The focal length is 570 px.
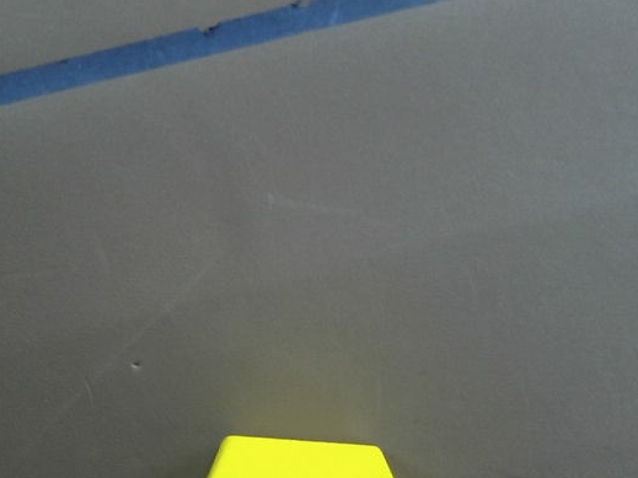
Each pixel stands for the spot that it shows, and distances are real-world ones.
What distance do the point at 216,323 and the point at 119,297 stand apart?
1.27 inches

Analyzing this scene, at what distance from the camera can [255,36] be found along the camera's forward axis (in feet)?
0.61

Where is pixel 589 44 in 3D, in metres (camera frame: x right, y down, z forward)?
(0.087, -0.062, 0.190)

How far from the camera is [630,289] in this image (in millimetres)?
186

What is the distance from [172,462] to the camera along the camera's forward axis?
0.18 metres

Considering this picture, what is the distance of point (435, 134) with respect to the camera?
18.7cm

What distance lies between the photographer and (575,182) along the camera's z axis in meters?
0.19

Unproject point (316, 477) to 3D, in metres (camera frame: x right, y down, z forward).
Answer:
(-0.001, 0.063, 0.150)

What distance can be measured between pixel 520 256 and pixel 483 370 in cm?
3.8

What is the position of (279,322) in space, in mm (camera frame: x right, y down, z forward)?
(-13, 27, 181)

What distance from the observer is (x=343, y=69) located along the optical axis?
7.37 inches

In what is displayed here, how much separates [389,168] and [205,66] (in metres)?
0.07

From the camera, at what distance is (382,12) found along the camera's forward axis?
0.619ft

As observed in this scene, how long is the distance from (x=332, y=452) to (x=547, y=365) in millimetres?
74

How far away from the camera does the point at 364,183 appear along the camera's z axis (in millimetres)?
185

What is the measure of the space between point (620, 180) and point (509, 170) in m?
0.04

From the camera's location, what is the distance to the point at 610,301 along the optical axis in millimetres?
186
